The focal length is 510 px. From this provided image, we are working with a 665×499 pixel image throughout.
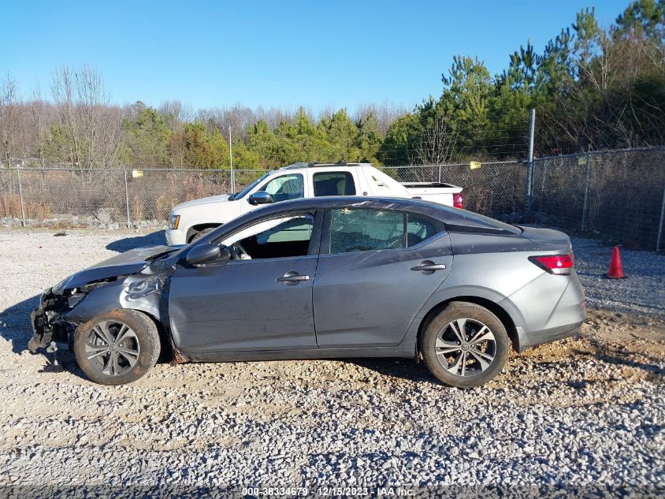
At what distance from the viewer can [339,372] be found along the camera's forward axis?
4.85 m

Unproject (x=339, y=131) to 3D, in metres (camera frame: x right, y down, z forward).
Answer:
(0.48, -7.51, 32.19)

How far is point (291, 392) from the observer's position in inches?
174

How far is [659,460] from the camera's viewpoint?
3201mm

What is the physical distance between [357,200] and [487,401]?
2063 mm

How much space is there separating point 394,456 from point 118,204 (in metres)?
17.3

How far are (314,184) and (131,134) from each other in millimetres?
27806

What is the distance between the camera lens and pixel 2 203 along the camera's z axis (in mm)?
17725

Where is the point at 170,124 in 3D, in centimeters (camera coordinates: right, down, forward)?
(-1481, -1139, 4633)

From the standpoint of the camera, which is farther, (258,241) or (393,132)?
(393,132)

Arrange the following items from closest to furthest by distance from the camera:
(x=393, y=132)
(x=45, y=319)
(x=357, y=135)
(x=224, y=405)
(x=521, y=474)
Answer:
(x=521, y=474), (x=224, y=405), (x=45, y=319), (x=393, y=132), (x=357, y=135)

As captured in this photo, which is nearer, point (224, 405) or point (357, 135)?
point (224, 405)

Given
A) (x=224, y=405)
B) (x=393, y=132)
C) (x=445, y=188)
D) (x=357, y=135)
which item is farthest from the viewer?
(x=357, y=135)

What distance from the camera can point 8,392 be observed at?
454cm

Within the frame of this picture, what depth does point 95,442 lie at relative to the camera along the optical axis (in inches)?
146

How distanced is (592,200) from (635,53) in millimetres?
10887

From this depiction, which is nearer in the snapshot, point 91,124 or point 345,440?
point 345,440

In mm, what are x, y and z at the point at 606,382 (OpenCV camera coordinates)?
(2351, 1143, 4353)

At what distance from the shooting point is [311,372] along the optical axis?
487 centimetres

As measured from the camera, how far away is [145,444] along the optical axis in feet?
12.0

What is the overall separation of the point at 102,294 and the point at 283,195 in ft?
17.0

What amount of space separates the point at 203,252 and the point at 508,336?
2779 mm

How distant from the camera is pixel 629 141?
17992mm
